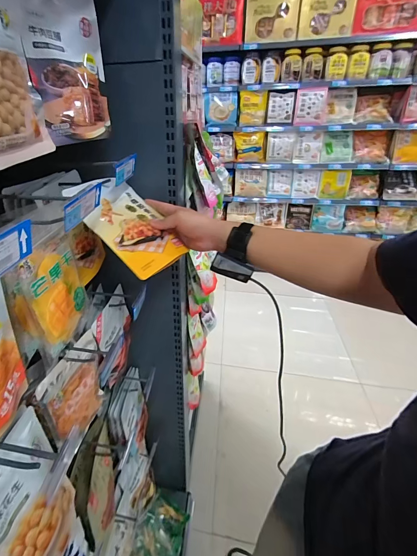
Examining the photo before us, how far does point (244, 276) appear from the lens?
51.3cm

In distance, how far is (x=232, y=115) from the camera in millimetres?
2159

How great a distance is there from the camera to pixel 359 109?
6.917 ft

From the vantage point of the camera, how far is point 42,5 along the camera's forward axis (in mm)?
327

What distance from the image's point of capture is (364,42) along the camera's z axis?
1.848 m

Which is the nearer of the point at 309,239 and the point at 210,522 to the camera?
the point at 309,239

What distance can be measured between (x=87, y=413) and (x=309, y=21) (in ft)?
8.383

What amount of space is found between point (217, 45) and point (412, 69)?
4.369 ft

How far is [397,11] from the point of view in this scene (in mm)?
1707

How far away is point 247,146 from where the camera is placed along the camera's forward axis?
7.422ft

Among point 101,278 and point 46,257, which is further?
point 101,278

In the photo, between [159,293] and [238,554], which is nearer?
[159,293]

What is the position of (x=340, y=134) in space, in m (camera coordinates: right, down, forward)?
(0.997, -1.139, 2.199)

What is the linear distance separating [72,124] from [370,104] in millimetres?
2406

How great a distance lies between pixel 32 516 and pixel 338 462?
1.528 feet

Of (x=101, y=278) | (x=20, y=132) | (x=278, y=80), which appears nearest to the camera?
(x=20, y=132)

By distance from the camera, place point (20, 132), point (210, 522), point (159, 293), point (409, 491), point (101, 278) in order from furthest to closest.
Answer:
1. point (210, 522)
2. point (159, 293)
3. point (101, 278)
4. point (409, 491)
5. point (20, 132)

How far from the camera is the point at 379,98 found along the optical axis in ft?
6.730

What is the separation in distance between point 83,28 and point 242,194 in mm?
2224

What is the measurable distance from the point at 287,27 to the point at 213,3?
1.874 ft

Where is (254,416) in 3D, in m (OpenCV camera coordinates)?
(0.230, 0.725, 1.828)

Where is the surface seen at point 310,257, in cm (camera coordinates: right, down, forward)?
(16.2, -4.5, 49.9)

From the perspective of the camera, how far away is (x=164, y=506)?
1.263 meters
